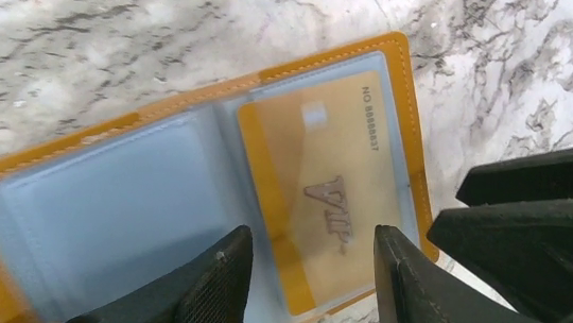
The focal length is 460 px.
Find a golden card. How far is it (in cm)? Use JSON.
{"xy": [316, 134], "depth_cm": 16.2}
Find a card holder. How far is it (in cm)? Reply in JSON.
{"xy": [57, 225], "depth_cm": 12.1}
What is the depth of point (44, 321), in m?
0.123
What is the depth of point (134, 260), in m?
0.134
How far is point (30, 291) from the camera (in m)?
0.120
